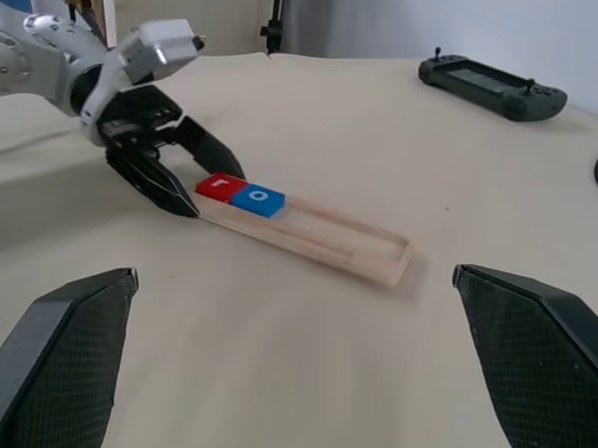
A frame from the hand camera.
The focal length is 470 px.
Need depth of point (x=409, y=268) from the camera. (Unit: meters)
Roughly 0.313 m.
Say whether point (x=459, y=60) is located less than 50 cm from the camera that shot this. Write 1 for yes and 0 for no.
0
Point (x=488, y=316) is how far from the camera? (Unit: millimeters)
Roughly 92 mm.
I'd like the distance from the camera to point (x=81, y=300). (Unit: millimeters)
Roughly 74 mm.
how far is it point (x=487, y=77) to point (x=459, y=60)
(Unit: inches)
Roughly 2.0 in.
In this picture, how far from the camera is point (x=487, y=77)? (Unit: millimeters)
Roughly 724 mm.
